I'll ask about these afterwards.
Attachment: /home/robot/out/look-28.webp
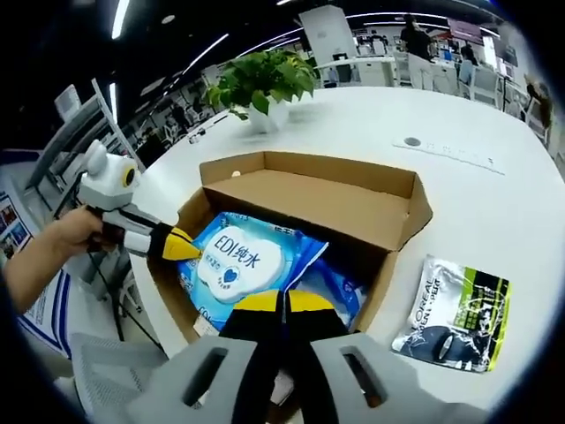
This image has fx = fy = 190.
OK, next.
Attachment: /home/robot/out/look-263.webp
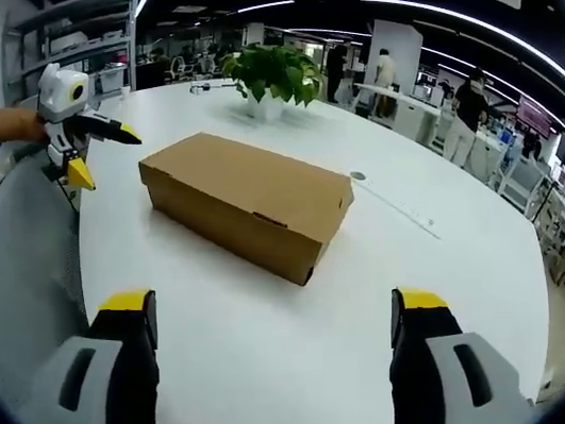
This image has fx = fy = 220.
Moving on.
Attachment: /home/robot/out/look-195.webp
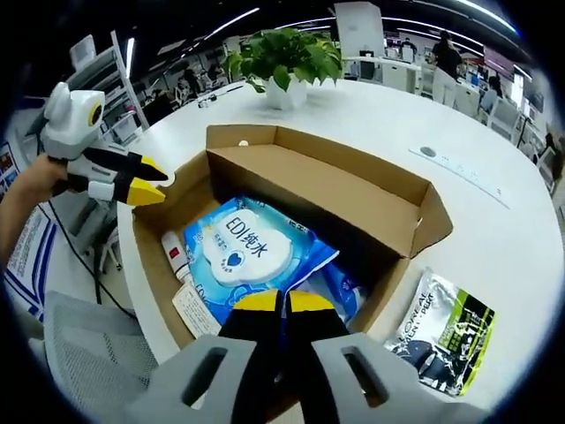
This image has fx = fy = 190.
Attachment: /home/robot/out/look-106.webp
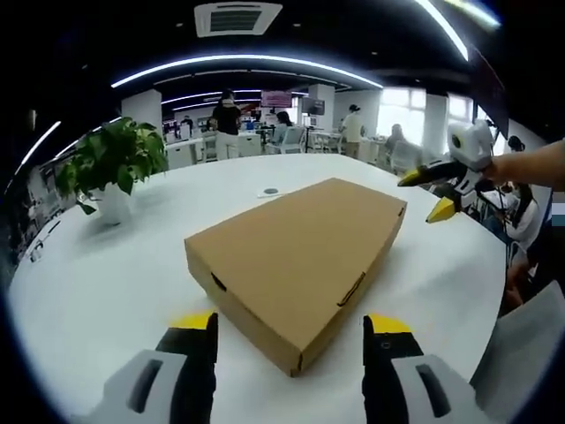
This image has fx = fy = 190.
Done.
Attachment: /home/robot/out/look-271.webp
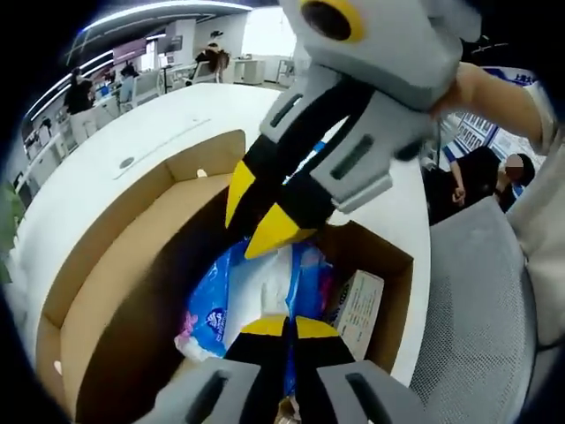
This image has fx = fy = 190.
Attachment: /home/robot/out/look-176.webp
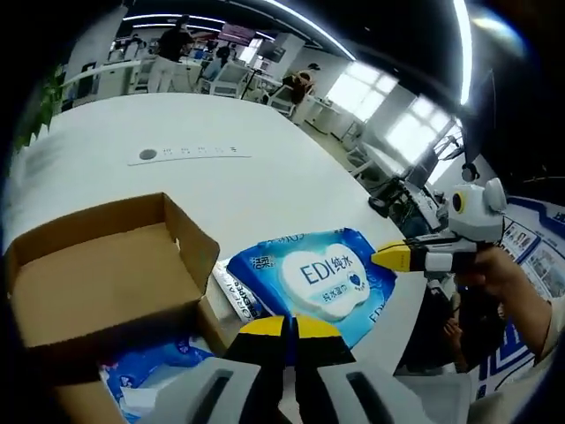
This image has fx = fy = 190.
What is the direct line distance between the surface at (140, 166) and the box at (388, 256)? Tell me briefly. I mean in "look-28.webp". My estimate is 220.3 centimetres.
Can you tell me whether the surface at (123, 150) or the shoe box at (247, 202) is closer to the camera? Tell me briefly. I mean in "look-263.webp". The shoe box at (247, 202) is closer.
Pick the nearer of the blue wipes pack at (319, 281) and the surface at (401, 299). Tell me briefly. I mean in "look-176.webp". Pretty sure it's the blue wipes pack at (319, 281).
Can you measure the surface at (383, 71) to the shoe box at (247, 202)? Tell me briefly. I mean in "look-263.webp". Roughly 533.3 centimetres.
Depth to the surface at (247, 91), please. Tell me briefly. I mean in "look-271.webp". It's about 60.7 centimetres away.
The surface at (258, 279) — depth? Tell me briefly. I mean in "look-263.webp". 28.2 centimetres, roughly.
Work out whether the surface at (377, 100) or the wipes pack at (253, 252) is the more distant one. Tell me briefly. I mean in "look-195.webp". The surface at (377, 100) is the farther one.
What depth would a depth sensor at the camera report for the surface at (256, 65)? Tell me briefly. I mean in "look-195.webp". That's 41.2 centimetres.
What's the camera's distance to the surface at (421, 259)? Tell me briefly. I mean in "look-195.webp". The camera is 17.7 centimetres from the surface at (421, 259).
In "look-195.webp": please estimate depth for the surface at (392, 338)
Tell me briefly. 13.0 centimetres.
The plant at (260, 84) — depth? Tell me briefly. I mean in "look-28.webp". It's about 45.6 centimetres away.
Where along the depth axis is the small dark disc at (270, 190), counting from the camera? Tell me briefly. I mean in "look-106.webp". 52.8 centimetres from the camera.
